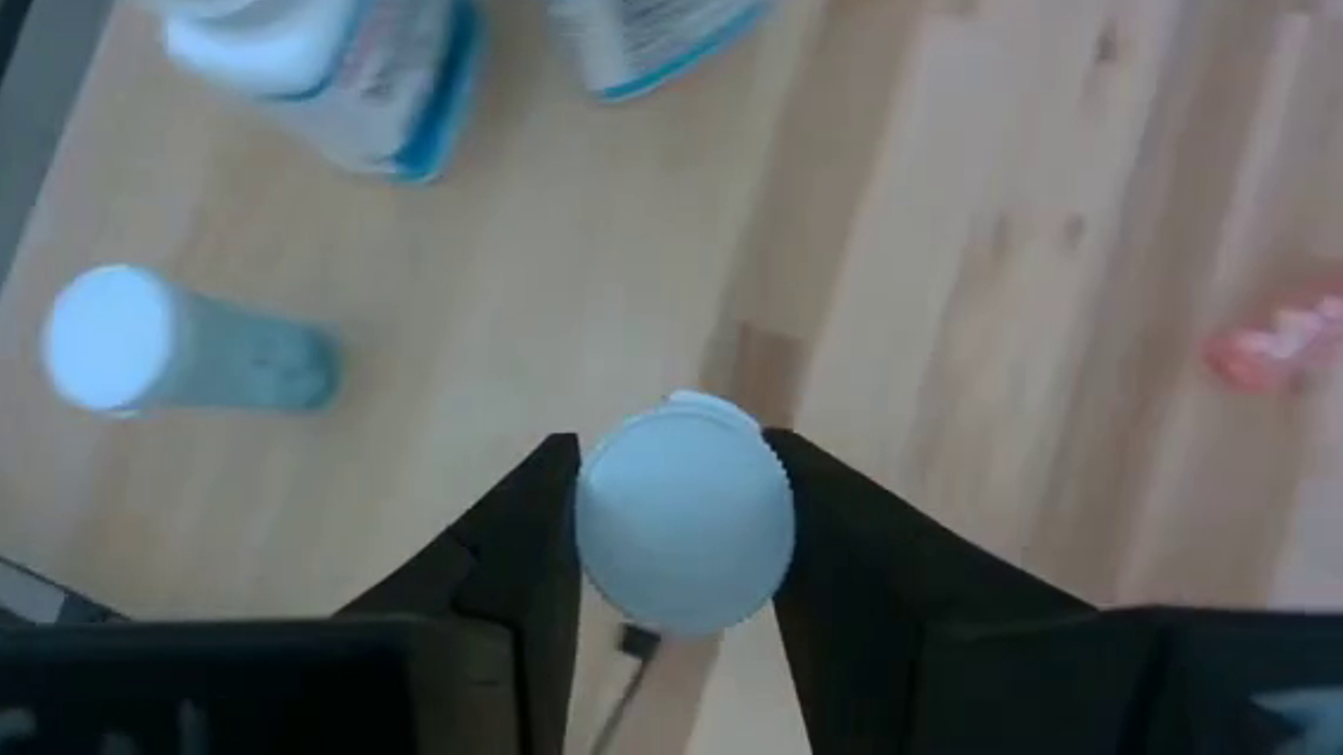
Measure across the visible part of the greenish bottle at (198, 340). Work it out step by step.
Real size ≈ 6.5 cm
Edges: (41, 340), (337, 340)
Apparent size = 337 − 41 = 296 px
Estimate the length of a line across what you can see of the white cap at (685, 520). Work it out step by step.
Real size ≈ 2.5 cm
Edges: (628, 417), (740, 620)
Apparent size = √((740 − 628)² + (620 − 417)²) = 232 px
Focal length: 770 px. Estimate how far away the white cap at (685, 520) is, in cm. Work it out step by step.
Distance from the camera = focal length × real size / apparent size = 770 × 2.5 / 232 = 8.3 cm
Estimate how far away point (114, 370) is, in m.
0.136
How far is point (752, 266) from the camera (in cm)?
32.4
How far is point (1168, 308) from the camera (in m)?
0.289
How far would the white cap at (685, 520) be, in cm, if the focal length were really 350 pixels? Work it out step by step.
Distance from the camera = focal length × real size / apparent size = 350 × 2.5 / 232 = 3.8 cm
